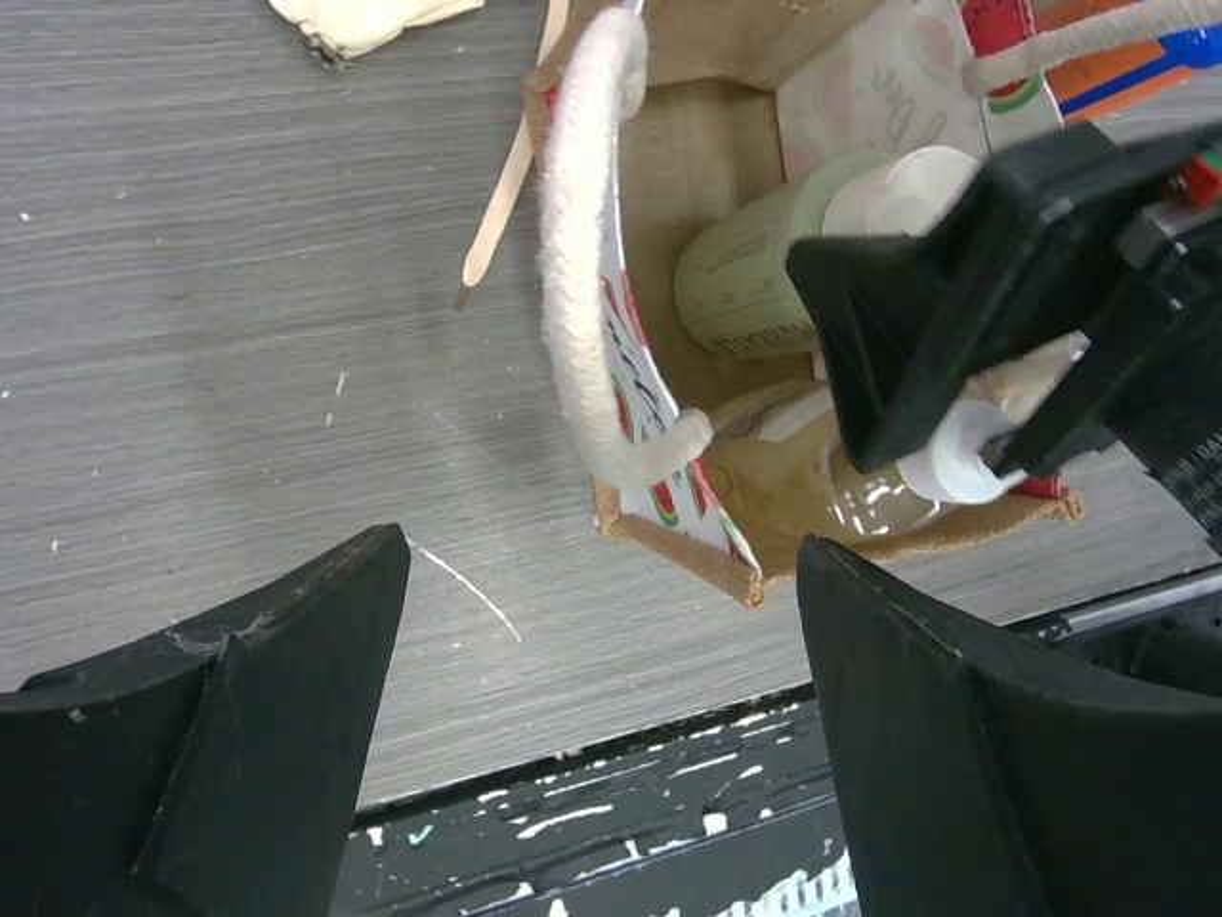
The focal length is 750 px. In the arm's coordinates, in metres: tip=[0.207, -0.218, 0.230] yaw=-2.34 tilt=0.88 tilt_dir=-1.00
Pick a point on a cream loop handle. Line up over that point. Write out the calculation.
Cream loop handle: pixel (1100, 33)
Where the gripper would land: (482, 482)
Offset right in the picture ~ 0.170 m
Offset up in the picture ~ 0.148 m
Picture right, in the arm's axes = (cos(yaw), sin(yaw)) = (cos(-2.34), sin(-2.34)) = (-0.696, -0.718)
Picture up, in the arm's axes = (-sin(yaw), cos(yaw)) = (0.718, -0.696)
Move = offset right * picture right + offset up * picture up = 0.170 * (-0.696, -0.718) + 0.148 * (0.718, -0.696) = (-0.012, -0.225) m
Goal = tip + move = (0.207, -0.218) + (-0.012, -0.225) = (0.195, -0.443) m
Length of the move = sqrt((-0.012)**2 + (-0.225)**2) = 0.225 m
Lined up before moving (within 0.02 m)? 0.225 >= 0.02, so no
